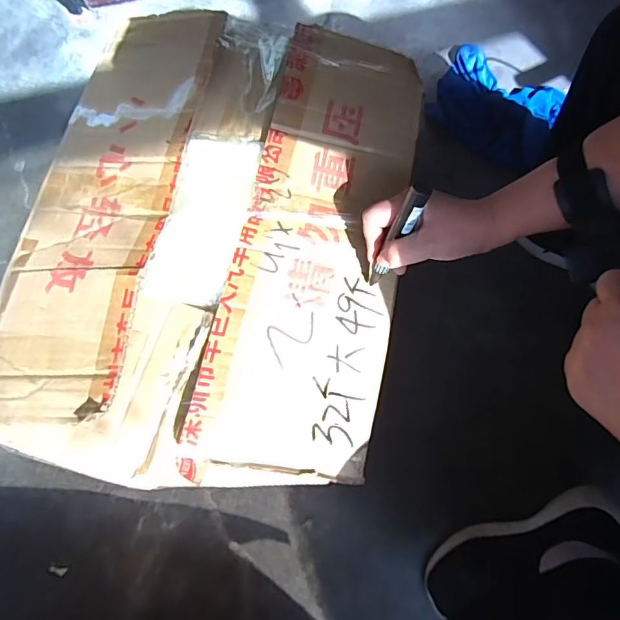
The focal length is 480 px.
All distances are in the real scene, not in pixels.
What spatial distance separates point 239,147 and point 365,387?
26.3 cm

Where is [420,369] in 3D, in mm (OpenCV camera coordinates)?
(160, 78, 670)

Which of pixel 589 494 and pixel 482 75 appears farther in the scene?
pixel 482 75

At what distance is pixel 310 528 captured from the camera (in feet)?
2.10

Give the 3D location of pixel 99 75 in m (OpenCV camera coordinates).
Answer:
(-0.223, -0.260, 0.537)

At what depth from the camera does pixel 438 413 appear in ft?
2.15

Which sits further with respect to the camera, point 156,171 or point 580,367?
point 156,171

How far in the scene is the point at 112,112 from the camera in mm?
512

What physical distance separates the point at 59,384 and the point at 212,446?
13.3 centimetres

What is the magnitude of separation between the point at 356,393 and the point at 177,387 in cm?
14.7

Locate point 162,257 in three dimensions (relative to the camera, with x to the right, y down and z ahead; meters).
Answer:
(-0.125, -0.052, 0.454)

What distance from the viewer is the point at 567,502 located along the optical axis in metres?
0.56

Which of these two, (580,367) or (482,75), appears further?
(482,75)

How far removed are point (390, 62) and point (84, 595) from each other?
27.54 inches

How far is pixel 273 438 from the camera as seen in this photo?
41.9cm

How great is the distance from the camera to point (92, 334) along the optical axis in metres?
0.44

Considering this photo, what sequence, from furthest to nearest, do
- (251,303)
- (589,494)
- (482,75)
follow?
(482,75)
(589,494)
(251,303)

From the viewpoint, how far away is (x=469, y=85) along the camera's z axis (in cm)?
72.4

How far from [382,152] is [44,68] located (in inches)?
27.36

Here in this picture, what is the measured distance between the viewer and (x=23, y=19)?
2.899 ft

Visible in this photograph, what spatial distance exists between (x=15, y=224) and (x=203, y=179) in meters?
0.48

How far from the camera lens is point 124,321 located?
43.6 centimetres

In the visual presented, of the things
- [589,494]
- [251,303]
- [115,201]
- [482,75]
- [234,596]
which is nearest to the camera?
[251,303]
